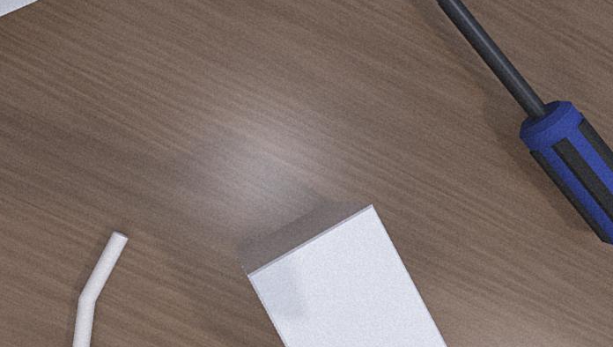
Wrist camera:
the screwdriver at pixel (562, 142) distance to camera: 214 mm
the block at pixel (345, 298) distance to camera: 162 mm
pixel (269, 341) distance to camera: 212 mm
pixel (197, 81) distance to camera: 209 mm
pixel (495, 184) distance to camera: 233 mm
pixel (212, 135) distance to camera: 210 mm
